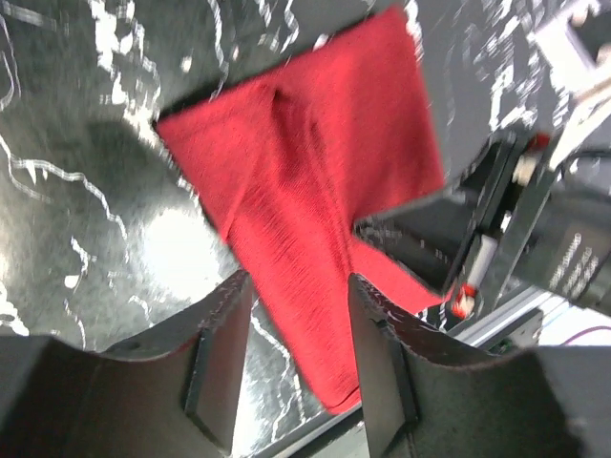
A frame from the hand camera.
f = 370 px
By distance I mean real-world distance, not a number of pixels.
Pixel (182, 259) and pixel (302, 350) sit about 0.116 metres from each other.
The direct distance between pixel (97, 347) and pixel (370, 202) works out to 0.198 metres.
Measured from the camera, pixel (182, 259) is 0.219 metres away.
